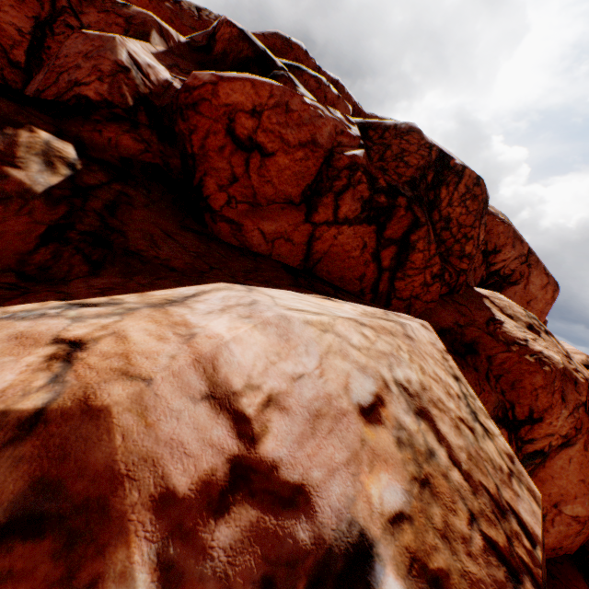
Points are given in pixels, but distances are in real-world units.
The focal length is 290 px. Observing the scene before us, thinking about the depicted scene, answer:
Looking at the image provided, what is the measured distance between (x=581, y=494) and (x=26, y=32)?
118 feet

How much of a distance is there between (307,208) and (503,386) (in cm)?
1120

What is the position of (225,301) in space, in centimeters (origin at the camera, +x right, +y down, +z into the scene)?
(-113, 11, 477)

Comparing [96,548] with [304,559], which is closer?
[96,548]

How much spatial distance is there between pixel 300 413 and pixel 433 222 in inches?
514

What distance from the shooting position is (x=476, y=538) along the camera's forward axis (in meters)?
3.05

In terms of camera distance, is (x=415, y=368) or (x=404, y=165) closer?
(x=415, y=368)

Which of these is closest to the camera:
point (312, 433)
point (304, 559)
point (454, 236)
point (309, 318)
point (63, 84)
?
point (304, 559)

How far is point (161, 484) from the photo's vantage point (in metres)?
2.19

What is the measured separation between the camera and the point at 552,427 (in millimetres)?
12500

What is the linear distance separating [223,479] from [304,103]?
37.5 ft

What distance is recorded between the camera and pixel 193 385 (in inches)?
112

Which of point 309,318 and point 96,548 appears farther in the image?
point 309,318

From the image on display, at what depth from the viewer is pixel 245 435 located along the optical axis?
111 inches

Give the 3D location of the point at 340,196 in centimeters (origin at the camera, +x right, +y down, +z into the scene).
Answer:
(169, -363, 1091)

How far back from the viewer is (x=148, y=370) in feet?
9.09

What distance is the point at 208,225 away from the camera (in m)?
10.3

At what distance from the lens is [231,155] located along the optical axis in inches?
404

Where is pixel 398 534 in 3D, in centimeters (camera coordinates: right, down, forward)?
(97, 224, 275)

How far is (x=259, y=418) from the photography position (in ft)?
9.89

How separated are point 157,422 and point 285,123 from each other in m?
10.5

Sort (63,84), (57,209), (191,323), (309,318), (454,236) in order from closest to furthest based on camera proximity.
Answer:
1. (191,323)
2. (309,318)
3. (57,209)
4. (63,84)
5. (454,236)

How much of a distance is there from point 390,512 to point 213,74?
12.1 m
